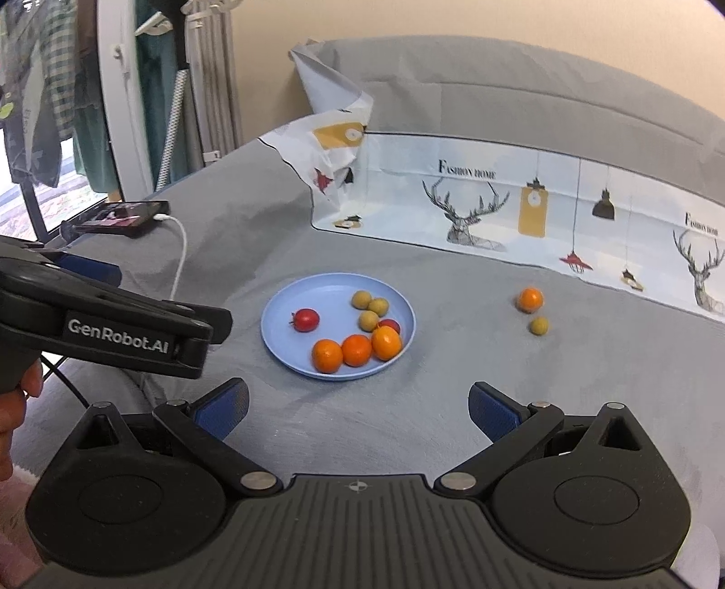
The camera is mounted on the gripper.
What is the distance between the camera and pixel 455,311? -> About 0.474 m.
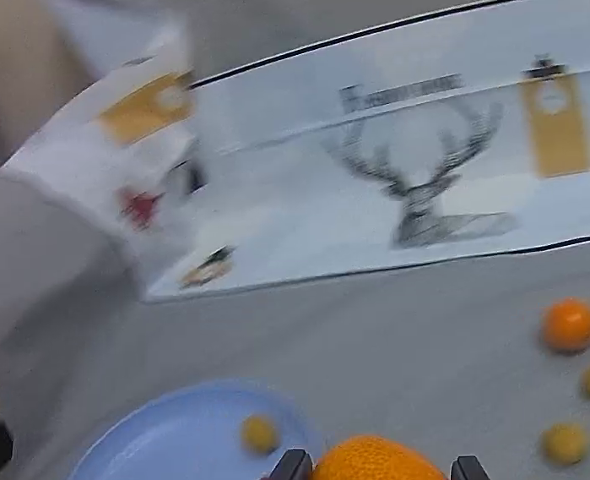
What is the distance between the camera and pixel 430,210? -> About 0.632 m.
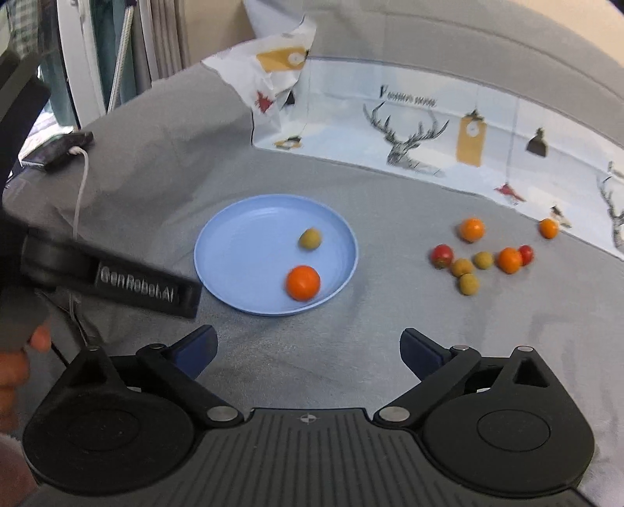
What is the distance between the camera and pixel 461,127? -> About 0.519 m.
